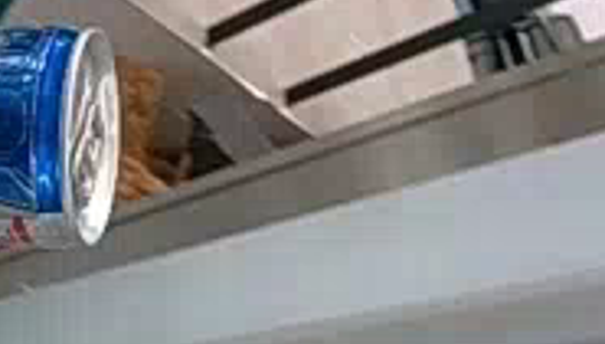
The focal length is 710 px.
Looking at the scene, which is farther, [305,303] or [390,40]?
[390,40]

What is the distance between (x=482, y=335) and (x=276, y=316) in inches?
2.75

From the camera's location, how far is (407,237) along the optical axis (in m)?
0.241

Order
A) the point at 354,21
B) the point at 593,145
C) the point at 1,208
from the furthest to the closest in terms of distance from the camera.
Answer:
the point at 354,21 > the point at 593,145 > the point at 1,208

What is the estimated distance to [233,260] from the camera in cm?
27.3

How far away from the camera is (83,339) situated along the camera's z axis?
30.1 cm

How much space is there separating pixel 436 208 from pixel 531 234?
29 millimetres

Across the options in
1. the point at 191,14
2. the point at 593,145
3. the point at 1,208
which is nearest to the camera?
the point at 1,208

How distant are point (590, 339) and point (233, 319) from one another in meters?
0.125

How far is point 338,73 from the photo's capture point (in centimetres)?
156.8

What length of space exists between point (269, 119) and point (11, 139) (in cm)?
142.3

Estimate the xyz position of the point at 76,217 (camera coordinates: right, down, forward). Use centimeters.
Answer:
(-4.5, 0.9, 13.7)

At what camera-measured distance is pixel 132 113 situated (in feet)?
4.307

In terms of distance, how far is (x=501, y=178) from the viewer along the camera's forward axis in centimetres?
23.1

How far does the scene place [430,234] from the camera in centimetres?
23.8

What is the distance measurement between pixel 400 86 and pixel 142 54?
3.900 feet

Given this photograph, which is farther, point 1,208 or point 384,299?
point 384,299

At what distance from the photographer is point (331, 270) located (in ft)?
0.824

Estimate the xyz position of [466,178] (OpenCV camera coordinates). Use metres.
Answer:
(0.050, 0.002, 0.238)

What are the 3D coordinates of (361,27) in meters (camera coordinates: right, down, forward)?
(0.174, -0.446, 2.240)

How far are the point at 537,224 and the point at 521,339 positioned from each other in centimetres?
6.5

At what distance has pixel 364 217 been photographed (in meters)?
0.250
